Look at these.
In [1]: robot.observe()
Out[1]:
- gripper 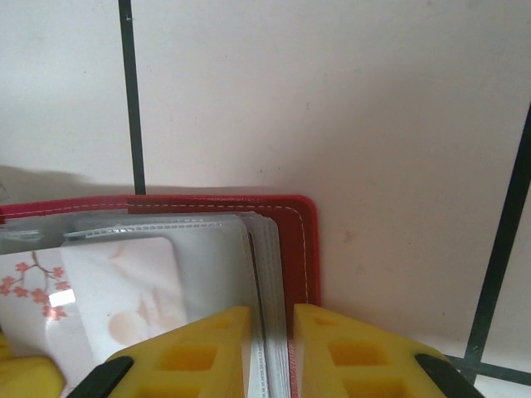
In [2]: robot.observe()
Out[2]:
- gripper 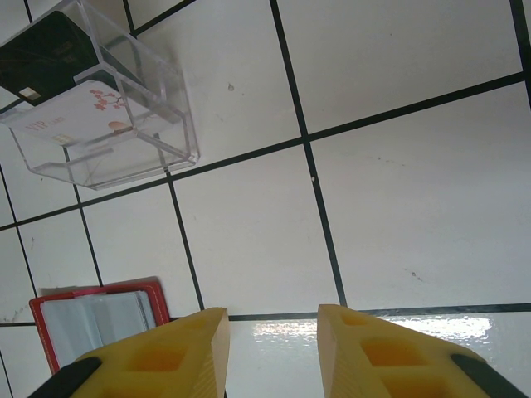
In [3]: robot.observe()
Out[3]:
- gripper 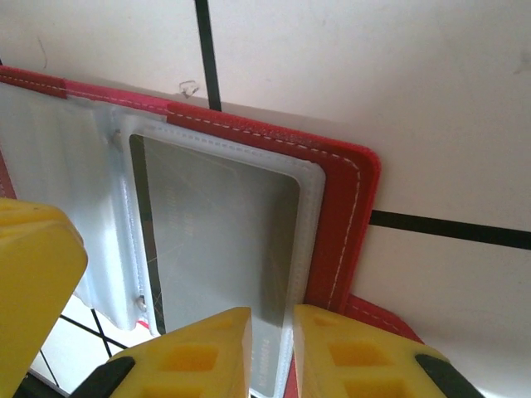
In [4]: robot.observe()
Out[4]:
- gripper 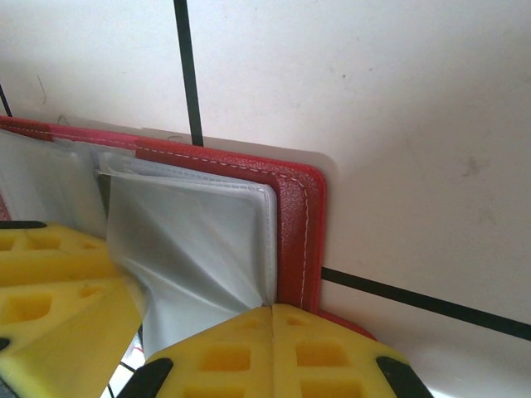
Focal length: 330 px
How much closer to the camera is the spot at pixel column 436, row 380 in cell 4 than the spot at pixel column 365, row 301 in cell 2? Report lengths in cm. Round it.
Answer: 10 centimeters.
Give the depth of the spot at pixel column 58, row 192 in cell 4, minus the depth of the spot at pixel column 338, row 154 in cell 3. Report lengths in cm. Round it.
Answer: 5 centimeters.
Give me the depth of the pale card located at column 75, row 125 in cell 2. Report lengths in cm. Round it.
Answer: 20 centimeters.
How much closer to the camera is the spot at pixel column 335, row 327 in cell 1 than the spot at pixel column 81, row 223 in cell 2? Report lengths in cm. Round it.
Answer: 20 centimeters.
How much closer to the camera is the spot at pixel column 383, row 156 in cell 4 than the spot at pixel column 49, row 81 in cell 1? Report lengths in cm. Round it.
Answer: 4 centimeters.
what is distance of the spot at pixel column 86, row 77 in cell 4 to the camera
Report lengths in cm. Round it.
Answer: 10 centimeters.
